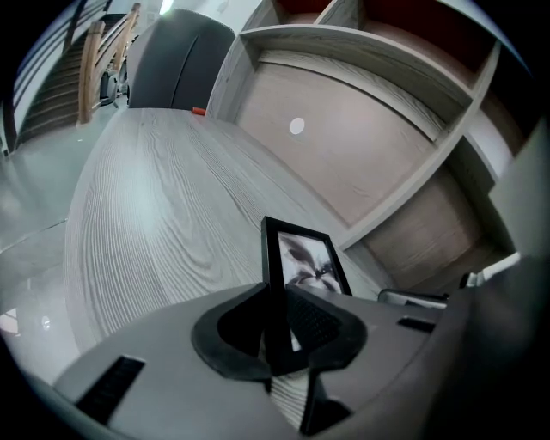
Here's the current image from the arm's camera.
depth at the point at (166, 243): 96 millimetres
direct distance the point at (320, 170)–the point at (166, 243): 355 millimetres
the point at (346, 117) camera distance: 240 millimetres
